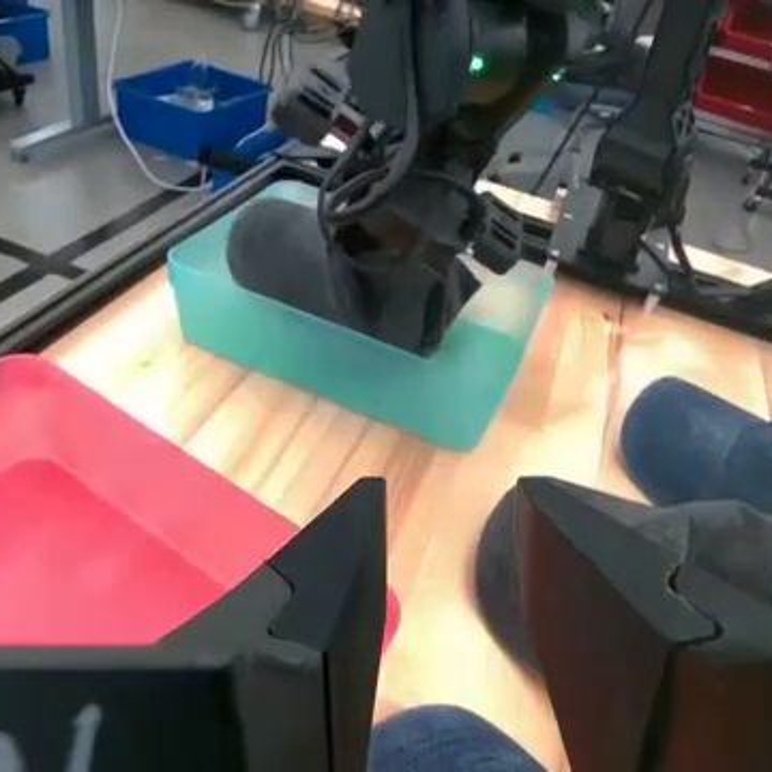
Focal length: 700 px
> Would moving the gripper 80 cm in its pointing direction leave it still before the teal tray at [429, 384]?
no
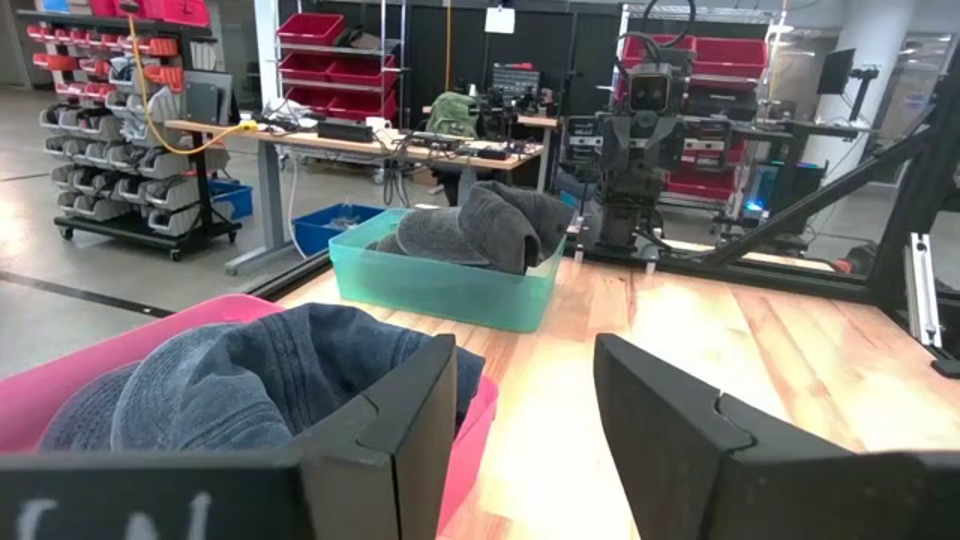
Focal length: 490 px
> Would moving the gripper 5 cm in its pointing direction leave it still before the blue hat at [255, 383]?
yes
